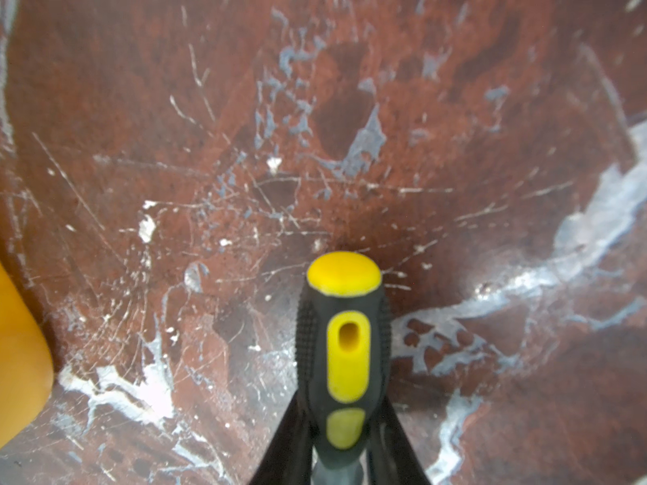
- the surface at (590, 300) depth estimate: 69 mm.
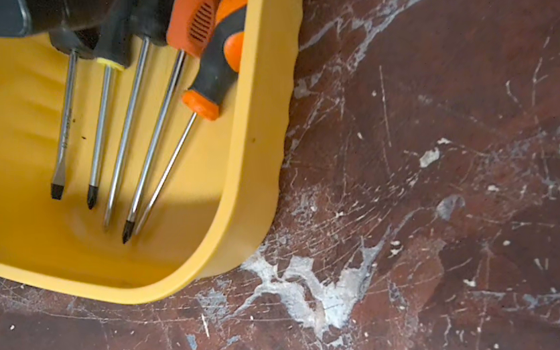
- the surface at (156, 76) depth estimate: 265 mm.
